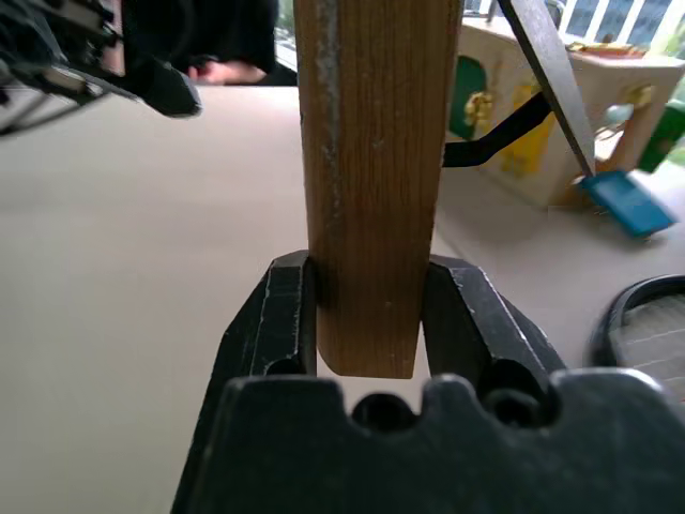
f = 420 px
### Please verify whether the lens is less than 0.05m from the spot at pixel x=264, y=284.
No.

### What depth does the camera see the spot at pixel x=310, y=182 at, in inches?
Roughly 3.5in.

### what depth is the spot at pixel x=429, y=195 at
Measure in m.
It's roughly 0.087m from the lens.

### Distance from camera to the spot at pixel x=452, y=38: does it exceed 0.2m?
No.

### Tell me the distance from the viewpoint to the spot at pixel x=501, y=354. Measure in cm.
It's 6.7cm away.

